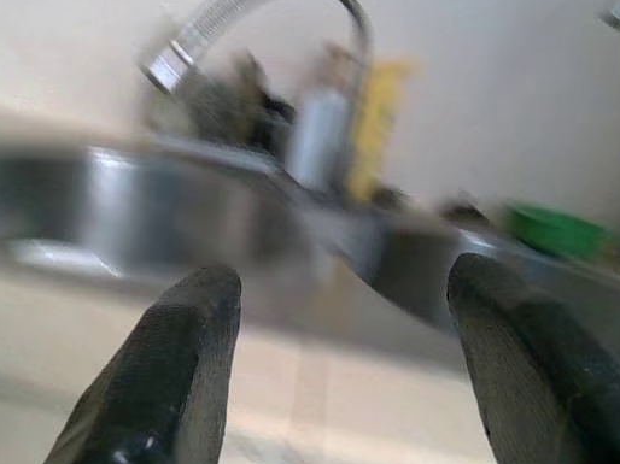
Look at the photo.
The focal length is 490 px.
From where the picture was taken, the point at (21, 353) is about 198 mm away.
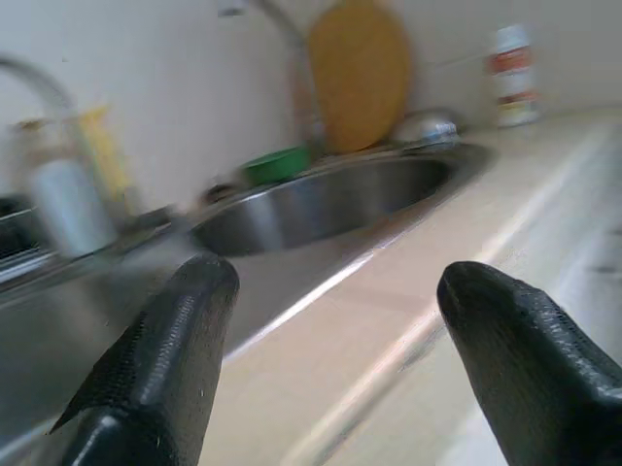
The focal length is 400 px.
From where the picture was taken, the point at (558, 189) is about 314 mm away.
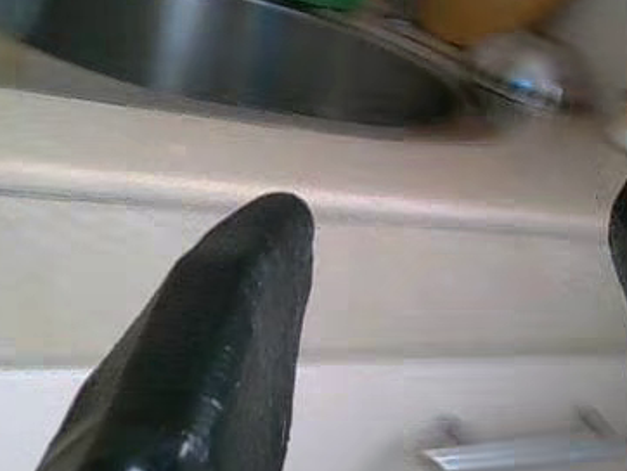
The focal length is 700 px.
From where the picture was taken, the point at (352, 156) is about 321 mm away.
